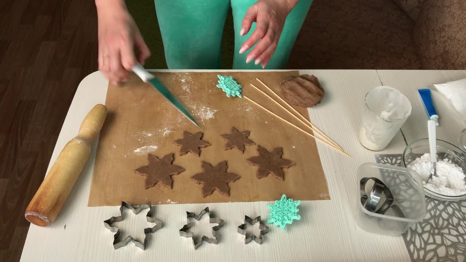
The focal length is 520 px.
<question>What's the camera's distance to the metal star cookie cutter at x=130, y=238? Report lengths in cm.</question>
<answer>The metal star cookie cutter at x=130, y=238 sits about 78.1 centimeters away.</answer>
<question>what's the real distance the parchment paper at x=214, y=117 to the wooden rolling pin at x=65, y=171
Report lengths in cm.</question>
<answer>Roughly 28.1 centimeters in a straight line.</answer>
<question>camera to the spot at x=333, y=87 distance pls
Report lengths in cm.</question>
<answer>Somewhere near 102.8 centimeters.</answer>
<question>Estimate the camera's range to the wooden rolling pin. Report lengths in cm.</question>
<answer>Approximately 82.2 centimeters.</answer>
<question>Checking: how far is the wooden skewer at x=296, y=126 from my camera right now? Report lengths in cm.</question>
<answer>About 94.9 centimeters.</answer>
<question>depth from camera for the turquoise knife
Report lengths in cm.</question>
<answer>The turquoise knife sits about 90.9 centimeters away.</answer>
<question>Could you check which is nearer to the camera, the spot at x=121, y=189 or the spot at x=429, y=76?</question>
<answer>the spot at x=121, y=189</answer>
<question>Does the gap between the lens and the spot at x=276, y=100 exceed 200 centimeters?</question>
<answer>No</answer>
